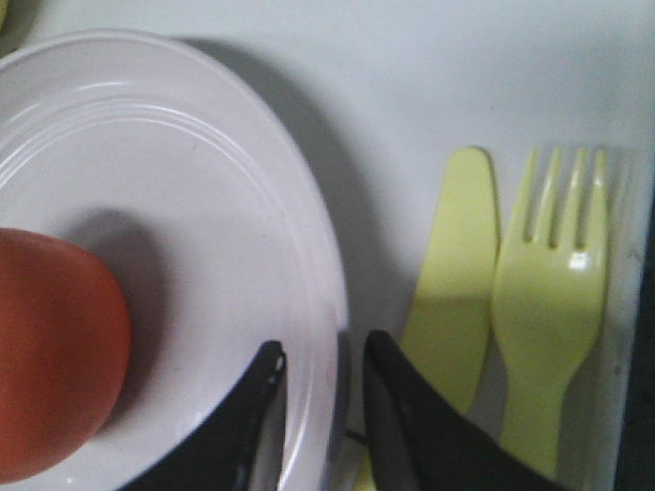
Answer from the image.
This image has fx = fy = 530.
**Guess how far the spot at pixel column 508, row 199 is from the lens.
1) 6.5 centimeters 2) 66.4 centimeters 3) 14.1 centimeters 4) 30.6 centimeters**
3) 14.1 centimeters

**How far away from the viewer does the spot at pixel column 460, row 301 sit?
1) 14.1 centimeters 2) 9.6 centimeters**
1) 14.1 centimeters

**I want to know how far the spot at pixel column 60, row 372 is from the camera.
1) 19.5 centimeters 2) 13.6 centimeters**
2) 13.6 centimeters

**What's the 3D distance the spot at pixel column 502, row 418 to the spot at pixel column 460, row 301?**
3.0 centimeters

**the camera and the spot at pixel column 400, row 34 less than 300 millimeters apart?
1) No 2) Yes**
2) Yes

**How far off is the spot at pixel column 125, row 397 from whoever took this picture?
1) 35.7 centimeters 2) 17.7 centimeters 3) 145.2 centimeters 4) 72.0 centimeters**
2) 17.7 centimeters

